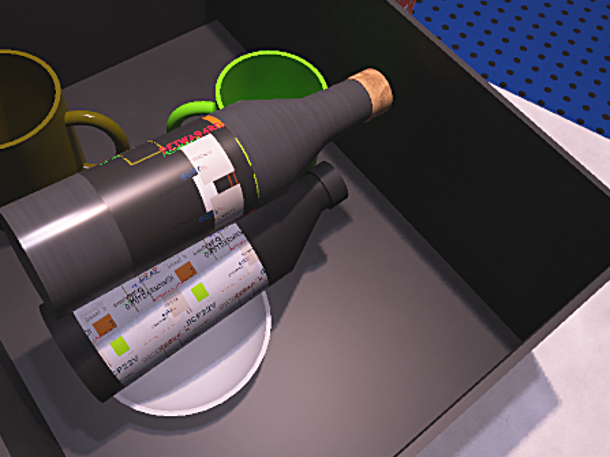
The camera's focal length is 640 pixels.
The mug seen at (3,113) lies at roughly 46.3 centimetres from the camera.
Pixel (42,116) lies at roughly 47.2 centimetres from the camera.
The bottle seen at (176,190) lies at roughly 31.0 centimetres from the camera.
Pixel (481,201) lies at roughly 41.6 centimetres from the camera.
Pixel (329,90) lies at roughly 38.1 centimetres from the camera.
